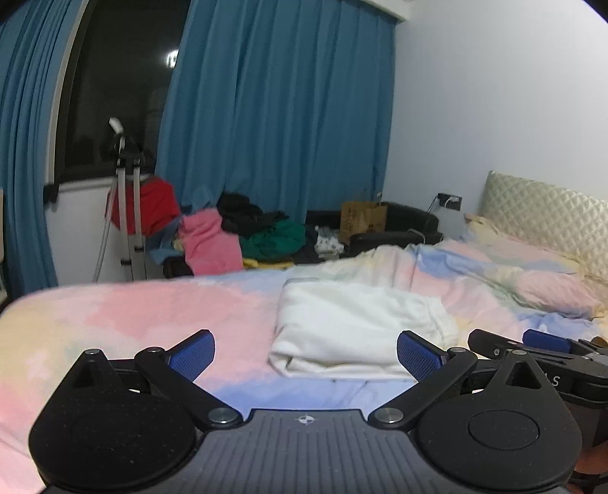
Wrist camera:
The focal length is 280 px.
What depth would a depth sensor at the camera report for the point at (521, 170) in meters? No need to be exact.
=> Approximately 1.1 metres
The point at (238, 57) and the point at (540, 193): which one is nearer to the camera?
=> The point at (540, 193)
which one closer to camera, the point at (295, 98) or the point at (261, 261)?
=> The point at (261, 261)
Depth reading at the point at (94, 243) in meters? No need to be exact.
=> Approximately 1.5 metres
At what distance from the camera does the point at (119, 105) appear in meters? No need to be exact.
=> Approximately 1.4 metres
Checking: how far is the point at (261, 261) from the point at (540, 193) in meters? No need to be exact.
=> Approximately 1.5 metres
